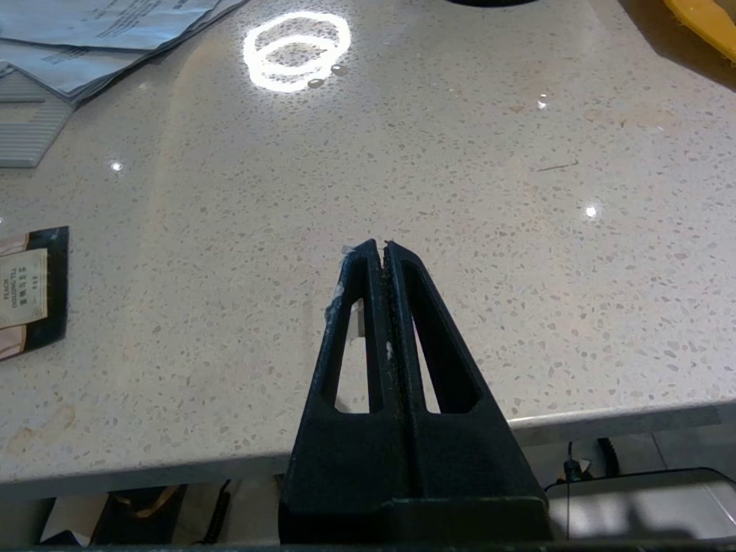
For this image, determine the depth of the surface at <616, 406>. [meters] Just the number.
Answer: 0.232
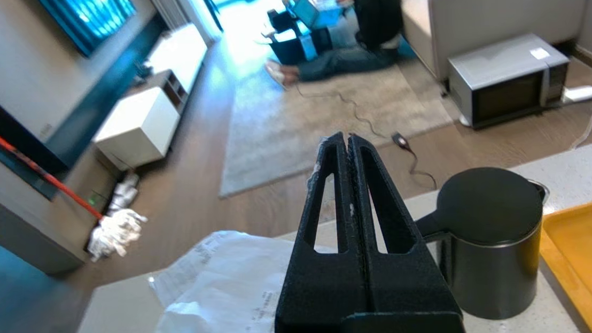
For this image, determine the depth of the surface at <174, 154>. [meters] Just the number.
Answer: 2.916
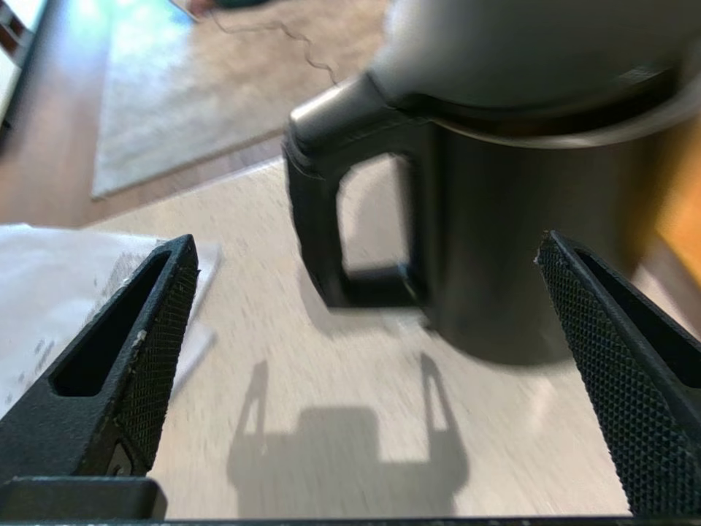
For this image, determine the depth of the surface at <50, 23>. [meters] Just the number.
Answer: 2.942
